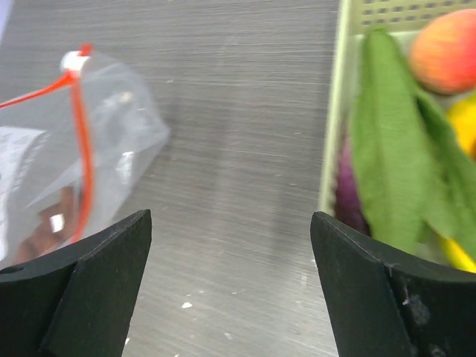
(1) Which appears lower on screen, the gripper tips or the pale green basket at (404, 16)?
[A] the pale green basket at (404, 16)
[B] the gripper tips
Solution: [B] the gripper tips
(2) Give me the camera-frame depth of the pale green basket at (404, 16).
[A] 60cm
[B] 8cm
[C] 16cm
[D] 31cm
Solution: [D] 31cm
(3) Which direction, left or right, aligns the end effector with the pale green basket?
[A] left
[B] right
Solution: [B] right
